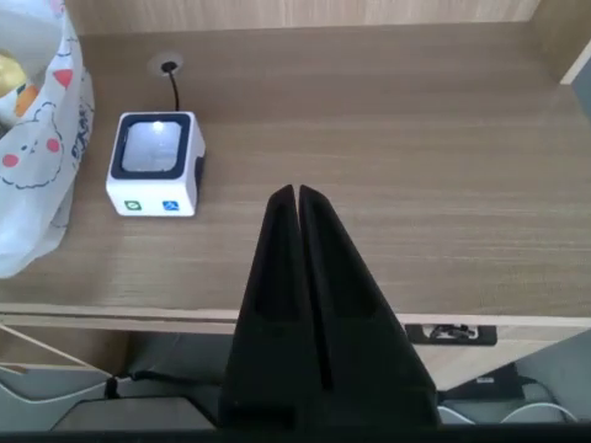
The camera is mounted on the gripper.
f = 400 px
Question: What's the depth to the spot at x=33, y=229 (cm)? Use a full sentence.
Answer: The z-distance from the camera to the spot at x=33, y=229 is 38.3 centimeters.

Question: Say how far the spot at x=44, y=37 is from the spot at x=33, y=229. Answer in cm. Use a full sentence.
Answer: The segment joining the spot at x=44, y=37 and the spot at x=33, y=229 has a length of 24.8 centimeters.

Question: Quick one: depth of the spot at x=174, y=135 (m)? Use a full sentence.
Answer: The camera is separated from the spot at x=174, y=135 by 0.436 meters.

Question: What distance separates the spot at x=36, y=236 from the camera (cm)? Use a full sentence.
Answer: The spot at x=36, y=236 has a depth from the camera of 38.7 centimeters.

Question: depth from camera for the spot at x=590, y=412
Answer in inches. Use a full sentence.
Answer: The estimated depth of the spot at x=590, y=412 from the camera is 39.4 inches.

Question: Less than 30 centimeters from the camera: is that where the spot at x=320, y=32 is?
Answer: Nope

